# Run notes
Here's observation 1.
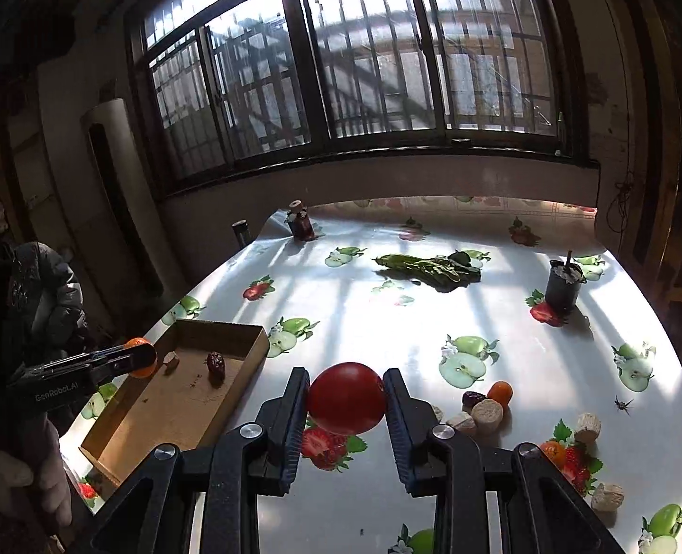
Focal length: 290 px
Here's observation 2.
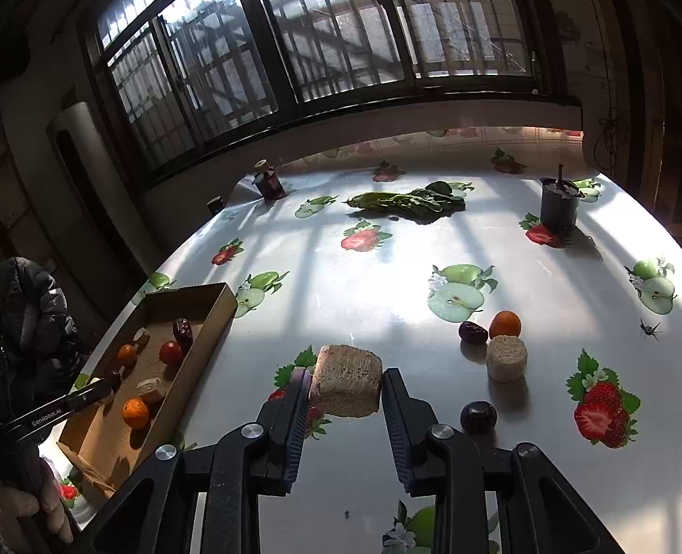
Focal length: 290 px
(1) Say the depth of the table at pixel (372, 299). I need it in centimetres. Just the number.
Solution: 31.4
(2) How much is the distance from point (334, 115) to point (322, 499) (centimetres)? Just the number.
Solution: 133.4
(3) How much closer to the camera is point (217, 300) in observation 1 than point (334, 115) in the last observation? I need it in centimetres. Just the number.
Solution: 58.9
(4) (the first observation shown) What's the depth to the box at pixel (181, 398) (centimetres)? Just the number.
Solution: 34.7
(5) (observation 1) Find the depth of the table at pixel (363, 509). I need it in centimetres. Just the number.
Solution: 20.0
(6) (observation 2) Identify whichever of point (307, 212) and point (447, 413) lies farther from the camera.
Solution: point (307, 212)
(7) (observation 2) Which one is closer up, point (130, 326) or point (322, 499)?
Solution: point (322, 499)
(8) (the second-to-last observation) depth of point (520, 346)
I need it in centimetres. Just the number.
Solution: 32.6
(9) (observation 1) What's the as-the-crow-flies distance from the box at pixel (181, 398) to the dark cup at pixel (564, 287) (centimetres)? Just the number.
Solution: 58.9
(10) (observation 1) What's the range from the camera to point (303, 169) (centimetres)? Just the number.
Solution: 140.0
